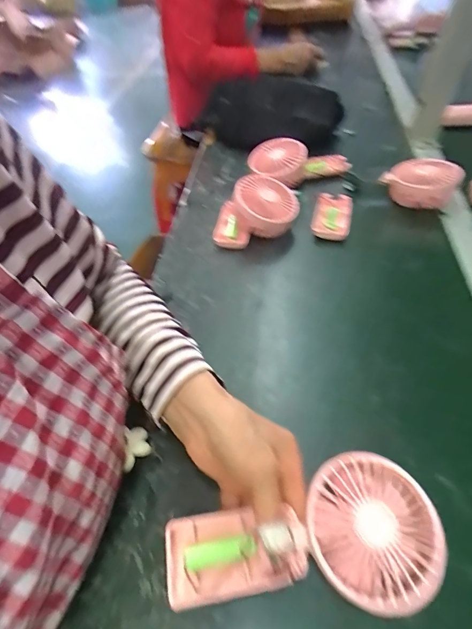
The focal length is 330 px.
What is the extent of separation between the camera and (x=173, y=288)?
43.3 centimetres

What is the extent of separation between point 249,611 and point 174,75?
1049mm

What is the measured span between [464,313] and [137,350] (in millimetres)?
357

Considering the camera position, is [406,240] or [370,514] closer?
[370,514]

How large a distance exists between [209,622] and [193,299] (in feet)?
1.001

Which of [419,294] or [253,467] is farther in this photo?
[419,294]

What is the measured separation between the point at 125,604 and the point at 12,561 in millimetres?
129

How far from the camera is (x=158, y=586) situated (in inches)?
9.82

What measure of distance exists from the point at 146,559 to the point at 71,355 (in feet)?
0.588

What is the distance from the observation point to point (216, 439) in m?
0.236

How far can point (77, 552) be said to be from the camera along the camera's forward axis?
0.217 meters

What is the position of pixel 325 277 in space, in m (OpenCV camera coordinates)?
(0.125, -0.051, 0.463)

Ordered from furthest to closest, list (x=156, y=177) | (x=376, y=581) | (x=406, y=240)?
(x=156, y=177), (x=406, y=240), (x=376, y=581)

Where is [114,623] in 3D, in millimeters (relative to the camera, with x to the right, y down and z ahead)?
(-88, 223, 238)

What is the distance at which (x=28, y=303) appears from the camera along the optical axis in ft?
0.572

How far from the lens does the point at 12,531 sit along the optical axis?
162 mm

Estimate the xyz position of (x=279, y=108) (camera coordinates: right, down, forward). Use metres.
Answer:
(0.086, -0.412, 0.662)

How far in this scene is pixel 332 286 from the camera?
455 millimetres

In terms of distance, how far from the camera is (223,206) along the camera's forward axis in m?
0.510

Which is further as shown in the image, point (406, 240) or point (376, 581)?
point (406, 240)

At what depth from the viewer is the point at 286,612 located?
0.236 m

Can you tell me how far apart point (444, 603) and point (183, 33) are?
1.030m

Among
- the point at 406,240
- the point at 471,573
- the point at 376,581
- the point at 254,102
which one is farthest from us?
the point at 254,102
